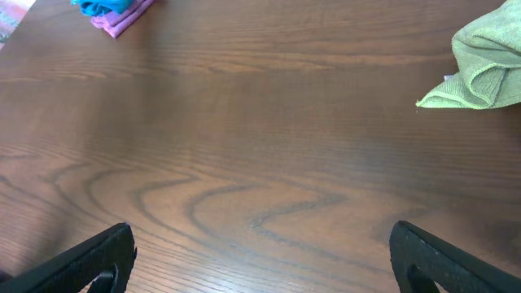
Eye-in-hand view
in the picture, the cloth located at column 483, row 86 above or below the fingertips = above
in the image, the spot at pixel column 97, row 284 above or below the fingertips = below
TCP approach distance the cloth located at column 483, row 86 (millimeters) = 202
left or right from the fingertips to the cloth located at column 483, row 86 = right
